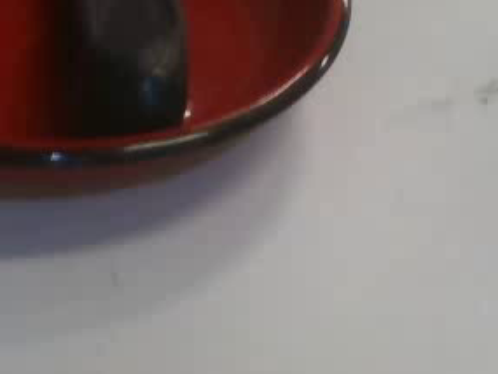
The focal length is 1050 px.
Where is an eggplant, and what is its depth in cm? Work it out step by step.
Position in the image: (131, 30)
Edge pixels: (76, 9), (180, 4)
Apparent size = √((180 - 76)² + (9 - 4)²) = 104 px
Actual size ≈ 3.6 cm
Distance from the camera = focal length · actual size / apparent size = 1050 · 3.6 / 104 = 36.3 cm
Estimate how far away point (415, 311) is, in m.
0.33
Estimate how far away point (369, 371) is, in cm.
31.1
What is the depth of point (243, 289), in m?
0.32
